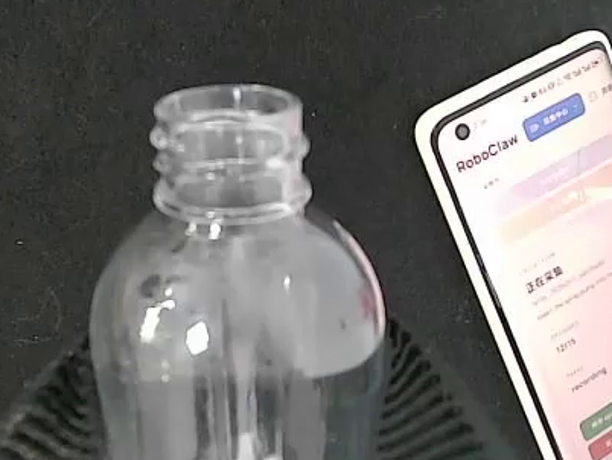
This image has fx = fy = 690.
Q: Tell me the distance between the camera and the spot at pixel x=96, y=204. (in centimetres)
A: 19.1 cm
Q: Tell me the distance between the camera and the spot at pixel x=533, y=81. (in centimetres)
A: 22.0 cm
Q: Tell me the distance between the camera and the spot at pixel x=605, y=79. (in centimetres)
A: 22.7 cm
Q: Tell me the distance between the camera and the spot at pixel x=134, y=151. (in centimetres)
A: 19.2 cm
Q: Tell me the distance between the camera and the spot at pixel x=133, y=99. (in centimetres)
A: 19.1 cm
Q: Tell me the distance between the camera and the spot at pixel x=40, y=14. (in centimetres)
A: 18.3 cm
